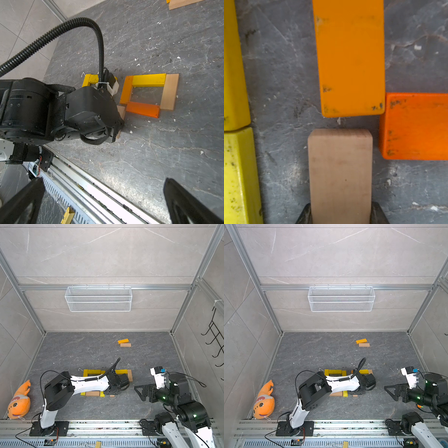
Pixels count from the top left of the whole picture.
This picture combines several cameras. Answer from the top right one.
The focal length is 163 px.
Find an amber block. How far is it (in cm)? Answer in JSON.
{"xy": [349, 49], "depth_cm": 6.7}
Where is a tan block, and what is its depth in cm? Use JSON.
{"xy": [339, 165], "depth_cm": 7.5}
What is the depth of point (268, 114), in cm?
8.6
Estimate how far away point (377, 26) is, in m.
0.065
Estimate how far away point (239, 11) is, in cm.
7.7
